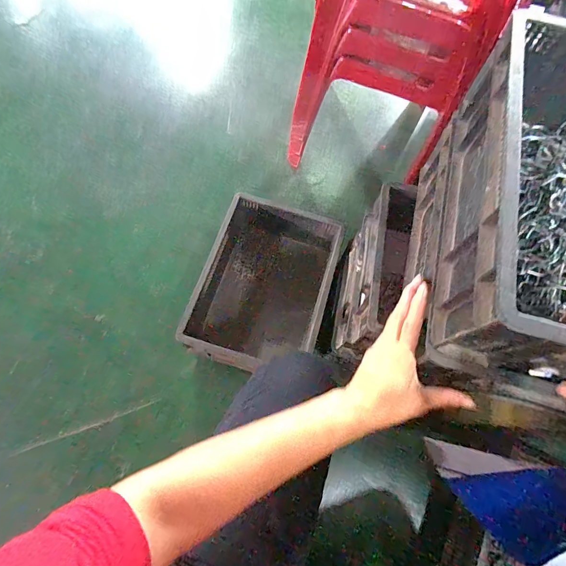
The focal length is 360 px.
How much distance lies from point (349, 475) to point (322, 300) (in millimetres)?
381

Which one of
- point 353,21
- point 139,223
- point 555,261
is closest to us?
point 555,261

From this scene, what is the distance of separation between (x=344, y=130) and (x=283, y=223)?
1.327 ft

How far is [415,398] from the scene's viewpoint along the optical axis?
14.39 inches

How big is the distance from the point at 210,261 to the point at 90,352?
33.5 centimetres

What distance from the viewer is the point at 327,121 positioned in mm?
1030

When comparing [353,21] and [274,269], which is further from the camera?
[274,269]

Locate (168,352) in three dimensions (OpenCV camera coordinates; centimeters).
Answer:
(-24.2, 14.7, 75.7)

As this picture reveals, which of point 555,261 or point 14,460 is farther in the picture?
point 14,460

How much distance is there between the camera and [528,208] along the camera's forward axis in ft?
1.136

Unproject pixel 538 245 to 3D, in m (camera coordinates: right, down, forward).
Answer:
(0.235, -0.035, 0.329)

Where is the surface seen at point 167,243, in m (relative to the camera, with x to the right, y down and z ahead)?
(-0.292, -0.101, 0.890)

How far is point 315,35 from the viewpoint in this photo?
2.143 ft

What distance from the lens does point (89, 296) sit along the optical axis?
0.786 metres

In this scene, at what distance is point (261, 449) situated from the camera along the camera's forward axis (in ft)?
1.133

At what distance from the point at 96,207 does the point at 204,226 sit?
0.261 metres

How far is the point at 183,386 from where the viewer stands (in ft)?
2.453

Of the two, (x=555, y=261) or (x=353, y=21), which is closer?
(x=555, y=261)

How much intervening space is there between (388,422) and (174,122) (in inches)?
37.76

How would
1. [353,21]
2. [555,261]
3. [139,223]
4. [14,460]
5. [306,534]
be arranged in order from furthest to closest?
[139,223], [306,534], [14,460], [353,21], [555,261]

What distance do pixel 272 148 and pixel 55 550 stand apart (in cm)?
94.7

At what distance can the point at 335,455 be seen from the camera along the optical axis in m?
0.783

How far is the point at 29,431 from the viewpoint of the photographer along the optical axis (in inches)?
27.05
